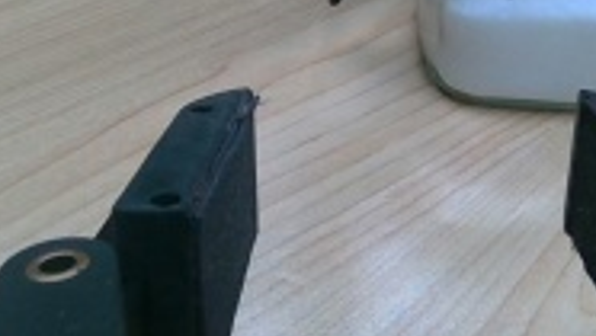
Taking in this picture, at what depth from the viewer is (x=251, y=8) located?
0.823 feet

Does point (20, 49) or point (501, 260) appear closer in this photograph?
point (501, 260)

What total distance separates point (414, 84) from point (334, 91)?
1.05 inches

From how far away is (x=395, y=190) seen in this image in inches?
7.56

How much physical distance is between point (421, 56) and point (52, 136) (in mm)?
120

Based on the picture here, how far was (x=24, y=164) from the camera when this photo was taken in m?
0.193

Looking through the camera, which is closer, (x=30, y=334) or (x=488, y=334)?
(x=30, y=334)

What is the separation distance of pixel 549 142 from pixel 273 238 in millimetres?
92

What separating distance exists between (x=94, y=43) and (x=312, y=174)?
91 mm

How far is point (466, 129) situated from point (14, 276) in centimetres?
16.4

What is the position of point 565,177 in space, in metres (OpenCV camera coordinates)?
(0.078, 0.003, 0.198)

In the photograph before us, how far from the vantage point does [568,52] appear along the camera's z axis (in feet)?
0.653

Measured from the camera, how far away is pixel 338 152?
20.2cm

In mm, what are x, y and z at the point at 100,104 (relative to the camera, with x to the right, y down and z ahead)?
(-58, -20, 212)

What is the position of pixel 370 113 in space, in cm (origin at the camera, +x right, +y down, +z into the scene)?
(2.3, -1.7, 21.4)

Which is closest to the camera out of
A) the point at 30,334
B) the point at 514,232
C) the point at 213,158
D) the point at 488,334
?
the point at 30,334

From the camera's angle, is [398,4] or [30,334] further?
[398,4]

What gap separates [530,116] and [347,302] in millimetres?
92

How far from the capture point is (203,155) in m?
0.084

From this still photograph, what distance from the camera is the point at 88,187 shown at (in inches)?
7.42

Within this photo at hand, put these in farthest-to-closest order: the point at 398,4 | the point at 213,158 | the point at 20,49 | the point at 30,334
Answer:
the point at 398,4 > the point at 20,49 > the point at 213,158 > the point at 30,334

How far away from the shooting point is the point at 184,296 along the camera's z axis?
0.075m

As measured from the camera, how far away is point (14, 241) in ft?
0.577
